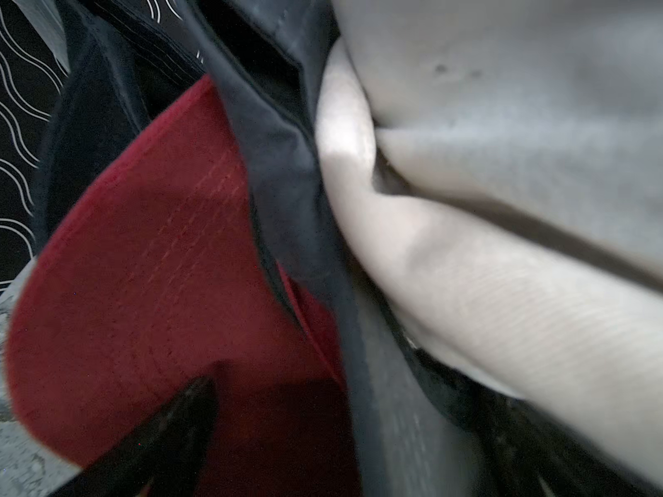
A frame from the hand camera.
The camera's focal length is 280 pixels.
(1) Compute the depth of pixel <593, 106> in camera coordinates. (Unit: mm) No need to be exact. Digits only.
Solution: 43
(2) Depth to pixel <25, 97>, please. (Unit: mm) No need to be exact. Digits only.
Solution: 316
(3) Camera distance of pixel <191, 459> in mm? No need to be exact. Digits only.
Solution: 91
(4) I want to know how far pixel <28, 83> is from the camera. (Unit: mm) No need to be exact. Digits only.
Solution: 318
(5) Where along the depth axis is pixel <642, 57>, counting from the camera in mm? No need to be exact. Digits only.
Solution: 38
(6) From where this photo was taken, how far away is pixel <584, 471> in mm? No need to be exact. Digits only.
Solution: 57
